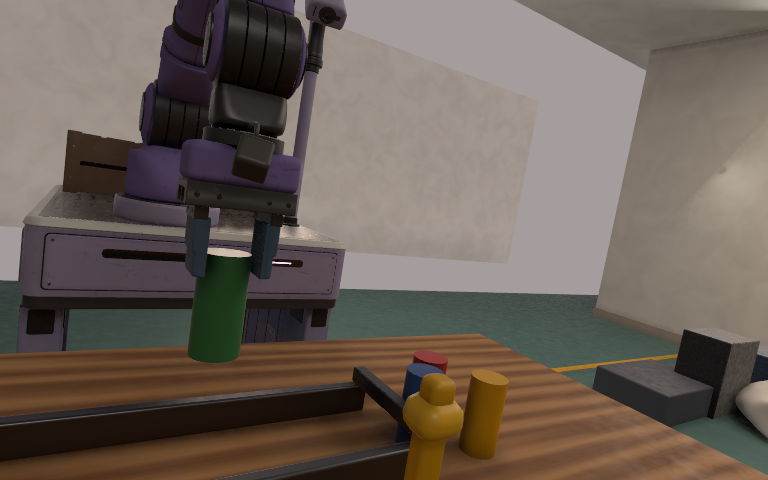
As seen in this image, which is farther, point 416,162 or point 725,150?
point 416,162

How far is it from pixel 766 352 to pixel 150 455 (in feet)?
14.067

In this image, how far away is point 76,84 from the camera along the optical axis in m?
5.327

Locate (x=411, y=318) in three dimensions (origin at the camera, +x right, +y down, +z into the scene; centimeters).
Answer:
(24.7, 70.4, 411.0)

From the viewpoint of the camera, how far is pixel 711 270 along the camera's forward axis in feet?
15.129

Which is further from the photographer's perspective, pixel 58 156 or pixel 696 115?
pixel 58 156

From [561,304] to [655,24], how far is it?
3347 mm

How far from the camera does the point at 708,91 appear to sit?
4.764m

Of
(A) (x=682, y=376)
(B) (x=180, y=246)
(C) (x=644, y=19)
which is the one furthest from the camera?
(C) (x=644, y=19)

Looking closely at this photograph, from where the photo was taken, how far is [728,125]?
4.588 meters

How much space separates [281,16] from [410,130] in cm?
767.1

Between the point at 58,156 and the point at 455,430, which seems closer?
the point at 455,430

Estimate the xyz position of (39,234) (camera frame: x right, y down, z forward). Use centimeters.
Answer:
(-53.8, -0.9, 71.6)

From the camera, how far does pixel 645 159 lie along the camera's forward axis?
17.230 ft

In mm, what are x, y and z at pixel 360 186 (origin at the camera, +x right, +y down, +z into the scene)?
(-386, -878, 7526)

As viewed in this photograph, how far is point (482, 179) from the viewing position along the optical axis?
29.244 feet

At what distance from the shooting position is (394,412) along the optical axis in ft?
1.854

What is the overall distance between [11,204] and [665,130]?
7403 mm

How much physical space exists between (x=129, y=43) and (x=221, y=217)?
222.88 inches

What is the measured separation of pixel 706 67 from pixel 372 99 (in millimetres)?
4414

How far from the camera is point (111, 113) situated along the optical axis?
555.4 centimetres

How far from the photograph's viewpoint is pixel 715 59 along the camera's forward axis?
473.3 centimetres

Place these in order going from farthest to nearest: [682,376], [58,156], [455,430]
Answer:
[58,156] > [682,376] > [455,430]
